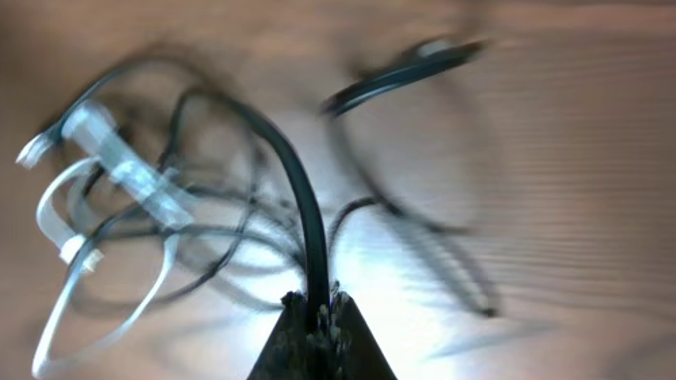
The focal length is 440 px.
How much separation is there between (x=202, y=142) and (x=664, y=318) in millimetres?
323

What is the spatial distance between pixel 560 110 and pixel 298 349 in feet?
0.83

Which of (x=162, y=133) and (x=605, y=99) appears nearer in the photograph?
(x=605, y=99)

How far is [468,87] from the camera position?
0.27 meters

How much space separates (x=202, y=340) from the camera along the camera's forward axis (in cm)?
33.2

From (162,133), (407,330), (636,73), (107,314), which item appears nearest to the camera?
(636,73)

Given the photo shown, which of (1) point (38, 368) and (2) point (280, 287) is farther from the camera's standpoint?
(1) point (38, 368)

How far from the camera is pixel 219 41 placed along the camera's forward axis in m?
0.28

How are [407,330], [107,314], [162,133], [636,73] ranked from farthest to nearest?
[107,314]
[407,330]
[162,133]
[636,73]

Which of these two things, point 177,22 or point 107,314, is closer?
point 177,22

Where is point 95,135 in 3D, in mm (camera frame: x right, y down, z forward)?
(-172, -38, 298)

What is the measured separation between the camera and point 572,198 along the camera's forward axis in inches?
11.06

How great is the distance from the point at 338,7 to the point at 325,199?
12.2 centimetres

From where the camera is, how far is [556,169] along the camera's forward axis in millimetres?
277

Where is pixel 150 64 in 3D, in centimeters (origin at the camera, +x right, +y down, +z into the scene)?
(-12.5, -8.4, 28.2)

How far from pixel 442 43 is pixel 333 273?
16.6 centimetres

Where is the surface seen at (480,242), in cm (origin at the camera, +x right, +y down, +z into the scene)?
(9.3, 3.4, 29.3)

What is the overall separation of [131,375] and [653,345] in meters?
0.38

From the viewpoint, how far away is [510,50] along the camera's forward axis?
262mm

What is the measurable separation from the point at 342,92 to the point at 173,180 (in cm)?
13.3

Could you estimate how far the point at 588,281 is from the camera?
11.54 inches

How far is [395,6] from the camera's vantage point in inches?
10.28

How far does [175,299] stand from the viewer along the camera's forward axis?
326 millimetres
